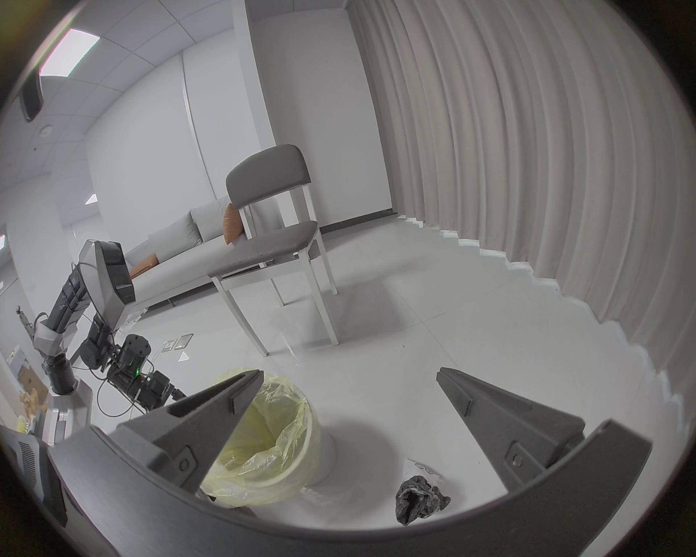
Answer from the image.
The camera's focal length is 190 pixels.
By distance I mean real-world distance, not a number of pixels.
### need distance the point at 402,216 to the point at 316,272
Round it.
135 cm

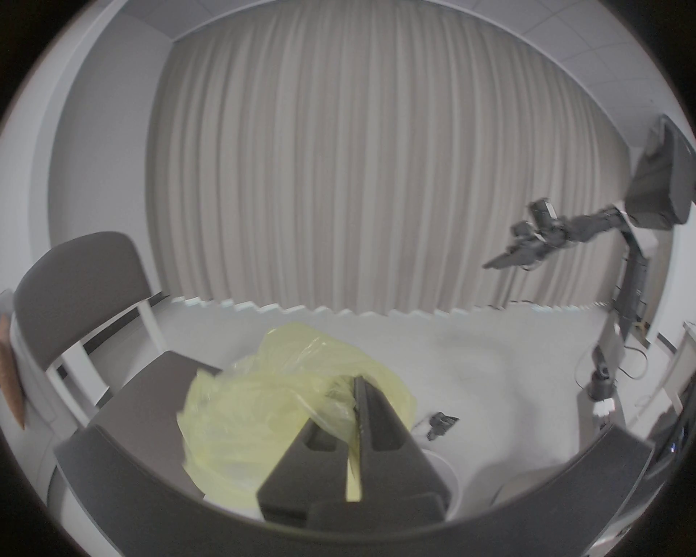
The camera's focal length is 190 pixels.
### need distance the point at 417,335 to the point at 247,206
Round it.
152 cm

